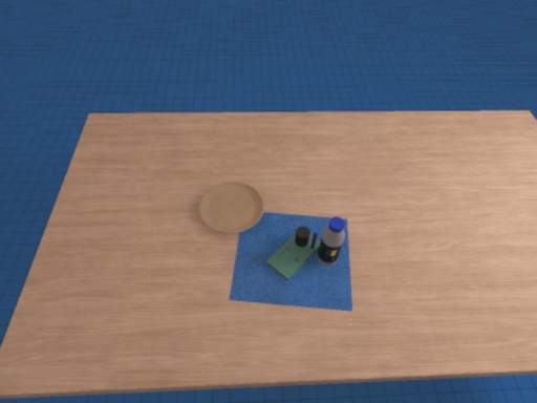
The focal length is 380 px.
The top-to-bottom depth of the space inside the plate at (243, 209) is 1.1 cm.
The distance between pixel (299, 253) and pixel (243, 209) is 17.8 cm.
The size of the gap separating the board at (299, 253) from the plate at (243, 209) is 8.2 cm.
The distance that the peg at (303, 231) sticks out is 3.7 cm.
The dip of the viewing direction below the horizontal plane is 52°.
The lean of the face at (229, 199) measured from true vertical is 90°.
